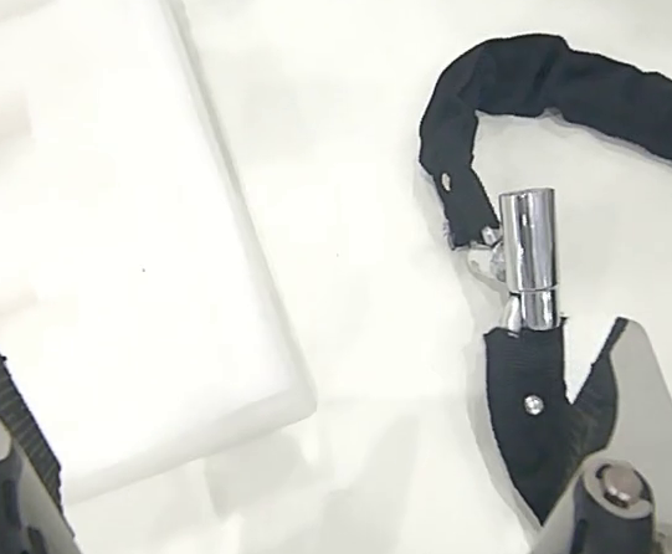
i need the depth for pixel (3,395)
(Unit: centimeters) Close to 9.6cm.
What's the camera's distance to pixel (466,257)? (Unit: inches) Its depth is about 9.7in.
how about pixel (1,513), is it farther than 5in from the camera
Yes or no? no
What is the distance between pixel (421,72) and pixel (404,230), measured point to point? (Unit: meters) Best guess: 0.083m.
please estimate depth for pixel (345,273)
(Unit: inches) Pixel (345,273) sits about 9.8in away.
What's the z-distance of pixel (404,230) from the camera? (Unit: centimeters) It's 25.4cm away.
